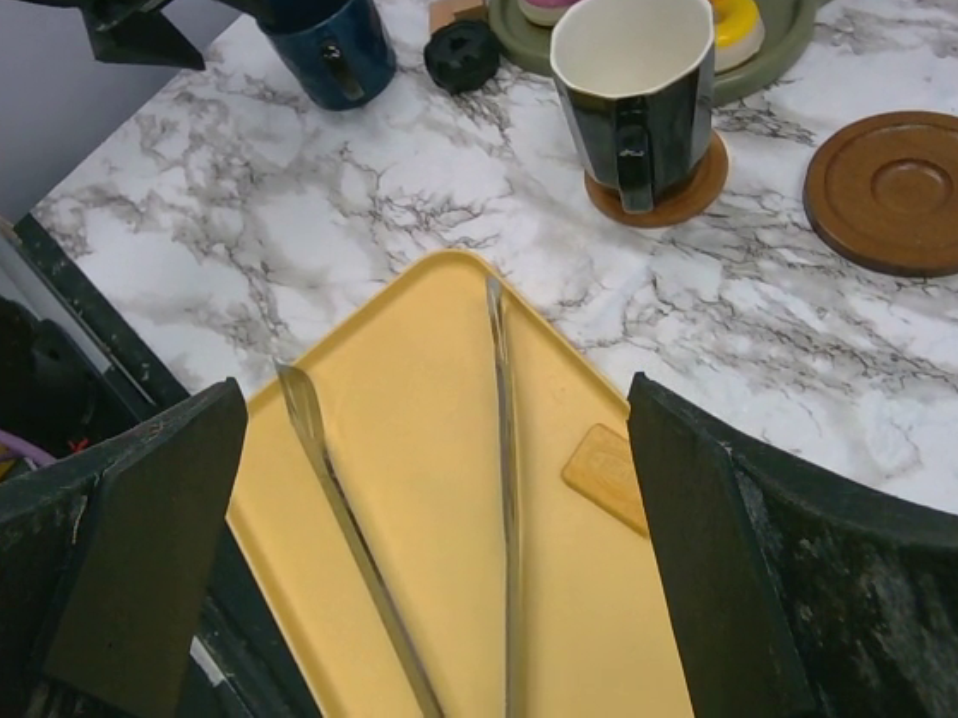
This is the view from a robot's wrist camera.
Which way should the black cream-lined mug at pixel (x=638, y=77) slide to get closer to the centre of the photo, right or left?
=> left
Is the black cream-lined mug at pixel (x=638, y=77) closer to the image's right edge than to its left edge?
=> yes
Compared with the biscuit at pixel (x=609, y=475), does the black cream-lined mug at pixel (x=638, y=77) have more room between it and the photo's top edge?
=> no
